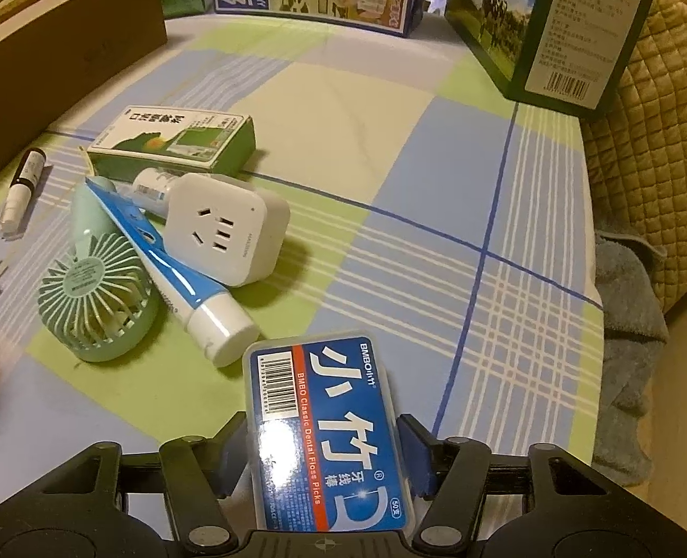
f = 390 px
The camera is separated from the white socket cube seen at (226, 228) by 18 centimeters.
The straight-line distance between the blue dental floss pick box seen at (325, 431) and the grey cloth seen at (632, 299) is 53 centimeters.
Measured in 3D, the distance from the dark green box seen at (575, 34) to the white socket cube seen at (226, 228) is 36 centimeters.
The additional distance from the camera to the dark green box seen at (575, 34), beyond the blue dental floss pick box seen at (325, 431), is 16 centimeters.
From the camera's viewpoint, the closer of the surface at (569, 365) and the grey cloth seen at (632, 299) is the surface at (569, 365).
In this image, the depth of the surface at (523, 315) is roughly 21 centimeters.
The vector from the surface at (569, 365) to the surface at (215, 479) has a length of 19 centimeters.
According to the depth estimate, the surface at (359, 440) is 12 centimeters from the camera.
